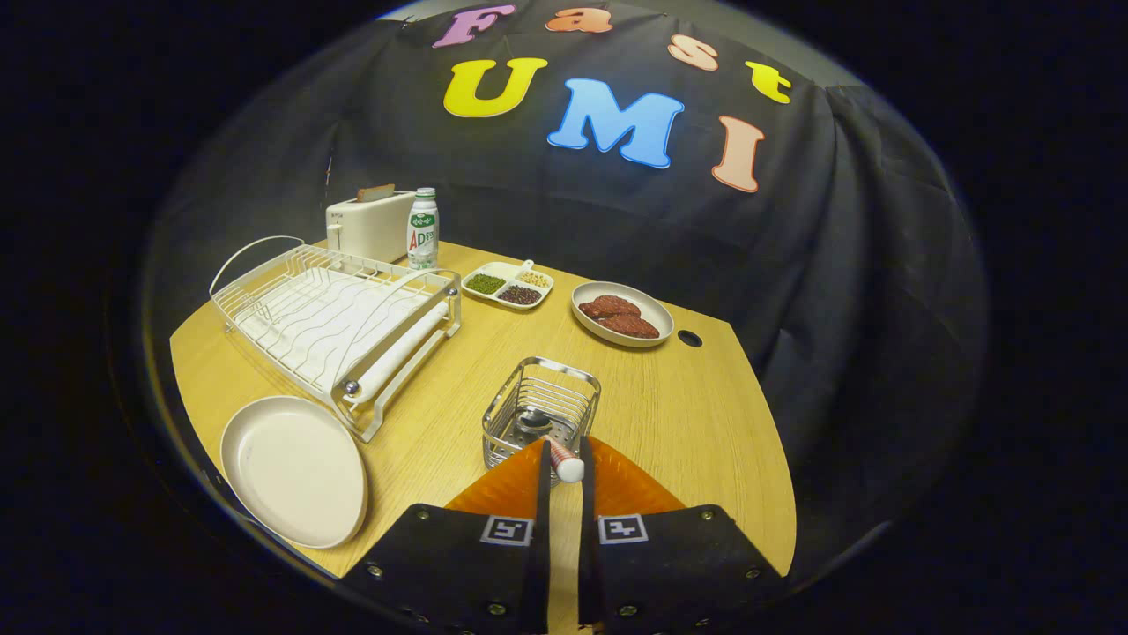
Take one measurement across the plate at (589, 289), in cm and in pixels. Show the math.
True span ≈ 19.9 cm
Opposite edges: (572, 298), (673, 331)
Span in pixels = √((673 - 572)² + (331 - 298)²) = 106 px
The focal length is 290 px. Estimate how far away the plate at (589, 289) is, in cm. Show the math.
Depth = focal length × true span / span in pixels = 290 × 19.9 / 106 = 54.4 cm
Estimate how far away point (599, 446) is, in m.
0.130
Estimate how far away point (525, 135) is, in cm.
63.3
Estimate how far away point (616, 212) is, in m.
0.731
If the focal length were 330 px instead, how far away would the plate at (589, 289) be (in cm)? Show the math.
Depth = focal length × true span / span in pixels = 330 × 19.9 / 106 = 62.0 cm
